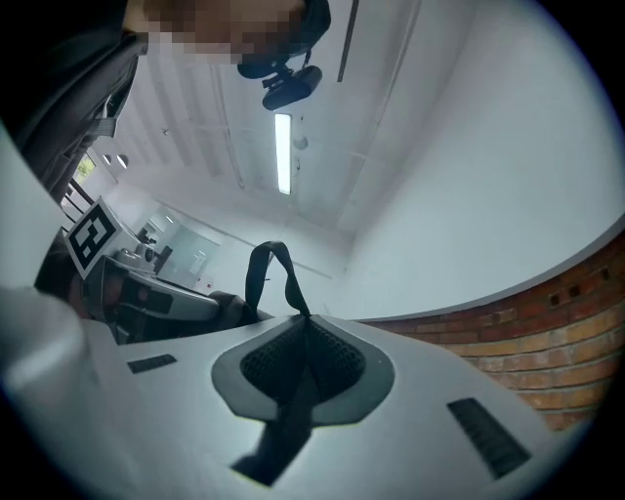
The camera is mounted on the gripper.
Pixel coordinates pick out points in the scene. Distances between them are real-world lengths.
Let me check the distance from point (364, 126) to point (216, 229). -> 322 cm.
Tell me if point (332, 237) is beyond 200 cm from the camera. Yes or no? -> Yes.
is point (419, 225) closer than 50 cm to the camera
Yes or no? -> No.
Compare the depth of point (282, 309) and point (364, 126). Which is farther? -> Point (282, 309).
Let me know the depth of point (216, 229). -> 289 cm.
